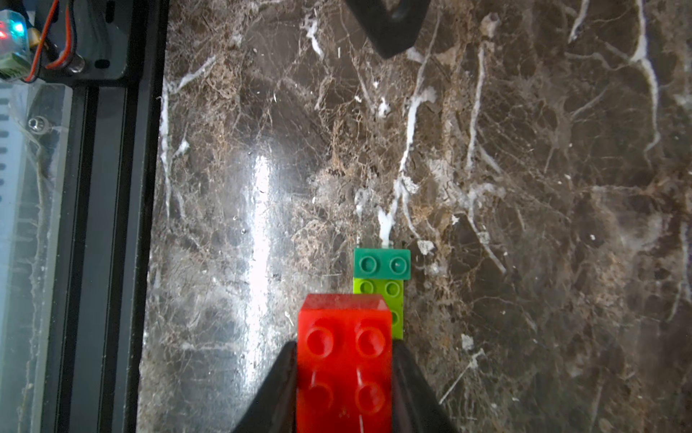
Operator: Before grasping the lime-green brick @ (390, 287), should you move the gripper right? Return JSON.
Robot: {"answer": true}
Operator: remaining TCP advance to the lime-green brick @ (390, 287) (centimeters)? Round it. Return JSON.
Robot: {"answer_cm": 5}
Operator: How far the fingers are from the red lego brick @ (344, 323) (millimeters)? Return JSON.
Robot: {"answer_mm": 22}
